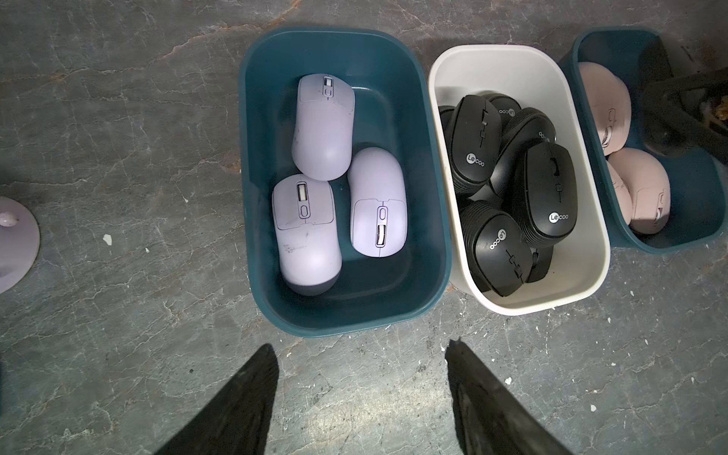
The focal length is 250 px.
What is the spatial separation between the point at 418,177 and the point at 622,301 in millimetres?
310

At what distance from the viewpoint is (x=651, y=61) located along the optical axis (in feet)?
1.07

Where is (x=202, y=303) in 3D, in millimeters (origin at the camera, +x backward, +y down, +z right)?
(-239, 76, -151)

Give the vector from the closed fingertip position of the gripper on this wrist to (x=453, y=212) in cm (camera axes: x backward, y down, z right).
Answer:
(-13.0, -5.5, 8.0)

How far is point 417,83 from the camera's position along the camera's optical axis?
24.2 cm

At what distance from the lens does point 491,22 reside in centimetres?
34.9

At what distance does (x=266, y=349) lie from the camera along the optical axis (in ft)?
0.29

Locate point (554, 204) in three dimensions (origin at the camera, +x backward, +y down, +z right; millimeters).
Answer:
(-243, -12, 183)

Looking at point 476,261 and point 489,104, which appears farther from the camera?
point 489,104

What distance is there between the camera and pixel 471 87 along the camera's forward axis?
30.4 centimetres

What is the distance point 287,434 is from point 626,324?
16.10 inches

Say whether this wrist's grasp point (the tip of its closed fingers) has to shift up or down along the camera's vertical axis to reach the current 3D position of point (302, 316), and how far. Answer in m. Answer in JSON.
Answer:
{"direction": "down", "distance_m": 0.028}

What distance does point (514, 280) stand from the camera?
251 millimetres

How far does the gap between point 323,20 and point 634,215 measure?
437 mm

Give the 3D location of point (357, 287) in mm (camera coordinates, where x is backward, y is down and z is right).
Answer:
(-262, 68, -6)

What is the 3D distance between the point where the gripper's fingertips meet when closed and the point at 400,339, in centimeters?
18.8

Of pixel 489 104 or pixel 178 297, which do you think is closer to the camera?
pixel 178 297

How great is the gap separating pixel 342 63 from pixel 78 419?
37.7cm

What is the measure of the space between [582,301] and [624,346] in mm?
74

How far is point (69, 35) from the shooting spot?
0.25m

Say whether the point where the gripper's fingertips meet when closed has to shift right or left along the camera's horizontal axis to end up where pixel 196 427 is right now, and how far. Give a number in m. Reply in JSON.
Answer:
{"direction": "left", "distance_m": 0.036}

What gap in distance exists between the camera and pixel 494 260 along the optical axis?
23.6 cm

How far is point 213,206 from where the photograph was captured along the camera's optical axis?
253 millimetres

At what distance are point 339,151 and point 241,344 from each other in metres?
0.19

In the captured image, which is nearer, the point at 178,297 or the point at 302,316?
the point at 302,316
